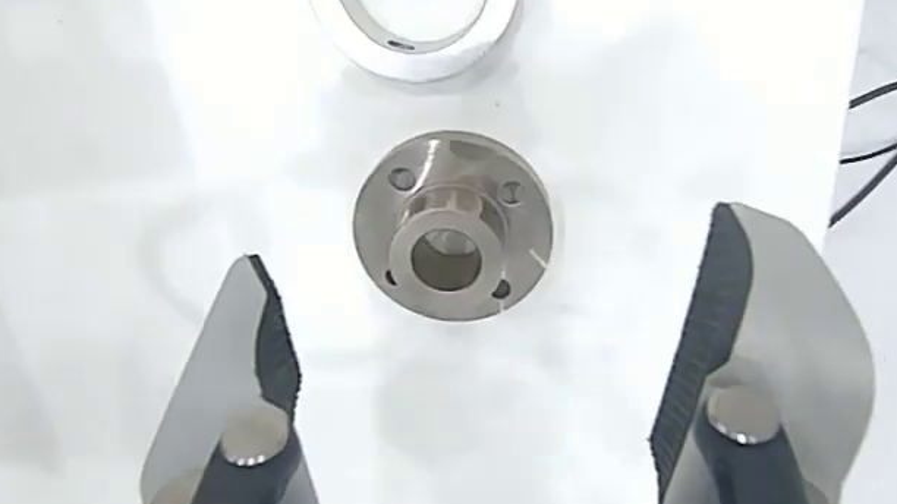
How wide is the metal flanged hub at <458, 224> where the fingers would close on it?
5.6 centimeters
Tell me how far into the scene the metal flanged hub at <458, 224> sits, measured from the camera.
19.0 centimeters
